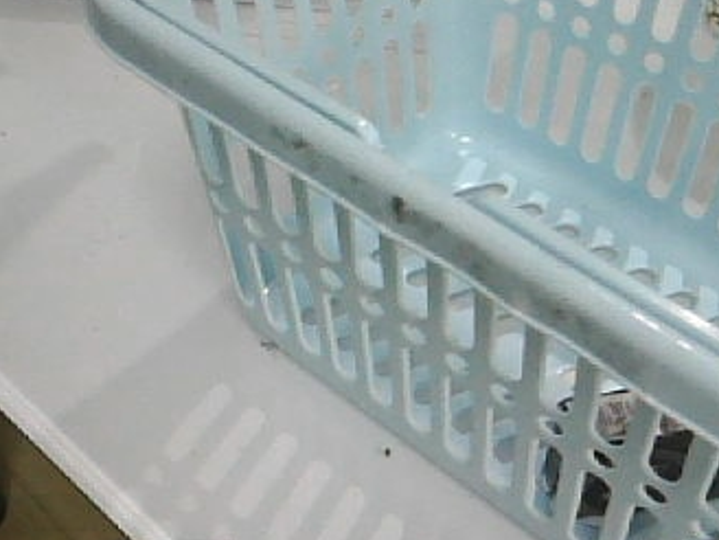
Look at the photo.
Input: Please report the distance between the lens and the surface at column 397, row 514. I need it in centimetres.
Output: 42.1 cm.
Input: What is the true 3D distance from the surface at column 544, row 20 to the surface at column 494, row 7, in centimetres?
Output: 2.6 cm.
Input: What's the distance to the surface at column 494, row 7 from the camera position, in centimetres?
Output: 49.7 cm.
Input: How far away does the surface at column 518, row 40 sit from the point where this was shot, in centimetres?
Output: 50.0 cm.
Input: Which is closer to the camera if you compare the surface at column 562, row 128 and the surface at column 277, row 152?
Output: The surface at column 277, row 152.
Input: how far the surface at column 397, row 514 from the surface at column 474, row 383
I need it in centimetres.
Output: 9.2 cm.
